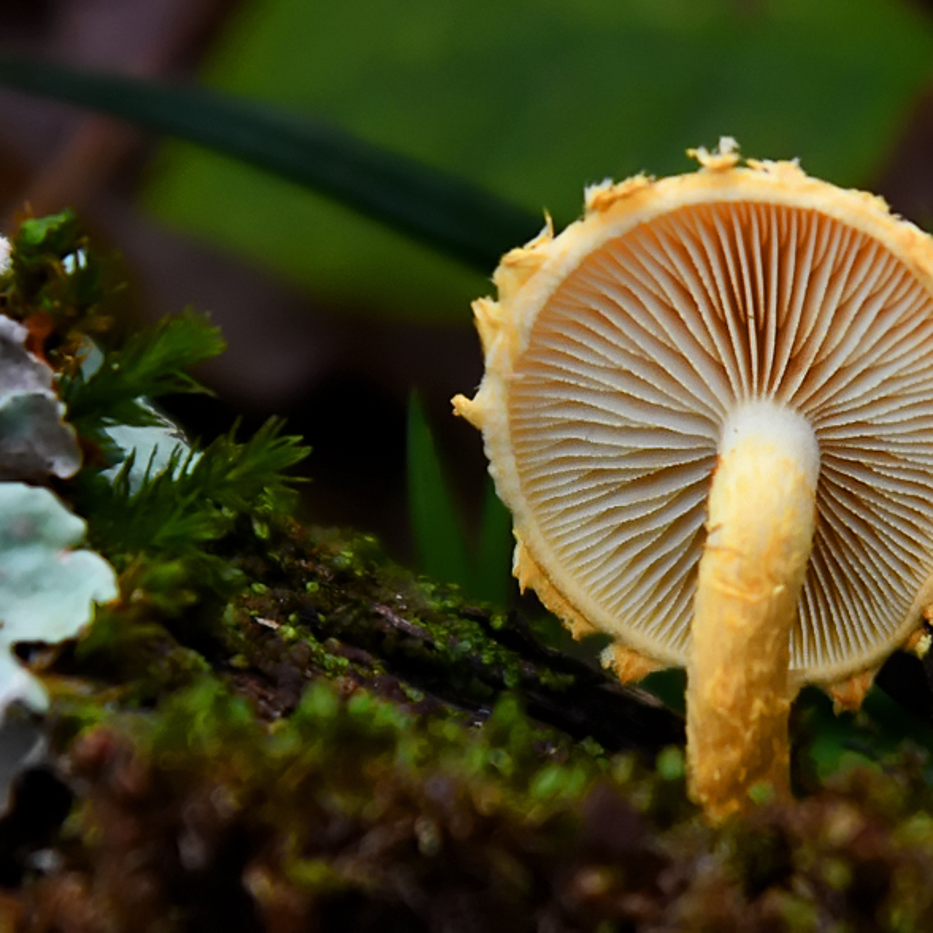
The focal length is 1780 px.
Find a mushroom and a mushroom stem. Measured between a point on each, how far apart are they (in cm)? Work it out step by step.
Mushroom: at (740, 440), depth ≈ 11.6 cm
Mushroom stem: at (748, 605), depth ≈ 11.1 cm
Offset across the image ≈ 1.0 cm
Depth offset = 11.6 − 11.1 = 0.5 cm
Distance = √(offset across the image² + depth offset²) = √(1.0² + 0.5²) = 1.1 cm
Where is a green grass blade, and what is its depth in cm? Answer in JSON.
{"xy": [291, 154], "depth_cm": 17.2}
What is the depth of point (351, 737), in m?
0.096
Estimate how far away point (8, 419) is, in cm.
10.4
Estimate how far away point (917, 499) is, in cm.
12.2
